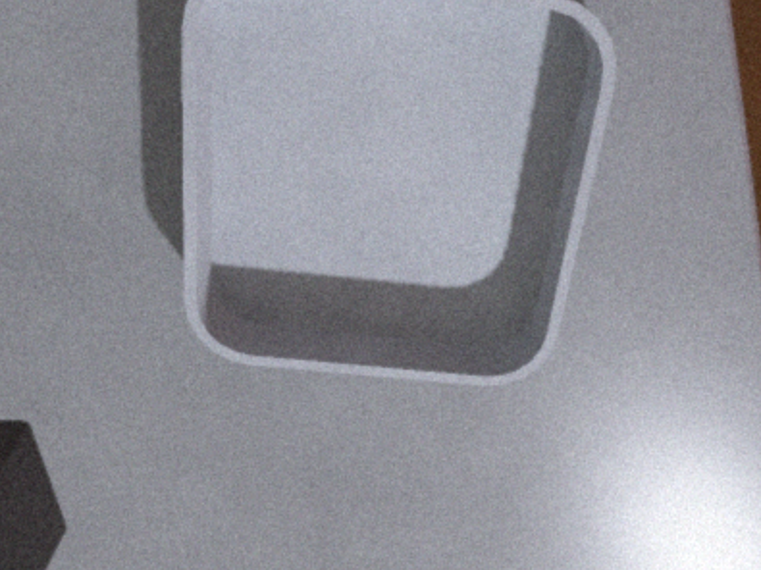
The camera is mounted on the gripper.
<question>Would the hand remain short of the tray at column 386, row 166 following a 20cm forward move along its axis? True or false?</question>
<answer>False.</answer>
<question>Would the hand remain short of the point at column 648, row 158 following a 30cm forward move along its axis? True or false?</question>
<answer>False.</answer>
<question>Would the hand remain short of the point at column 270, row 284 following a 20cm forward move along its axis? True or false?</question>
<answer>False.</answer>
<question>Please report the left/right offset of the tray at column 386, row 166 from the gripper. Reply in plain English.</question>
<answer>Approximately 1.2cm left.</answer>
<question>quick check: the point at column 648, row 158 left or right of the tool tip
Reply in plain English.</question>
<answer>The answer is right.</answer>
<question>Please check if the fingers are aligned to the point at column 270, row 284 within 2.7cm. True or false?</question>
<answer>False.</answer>
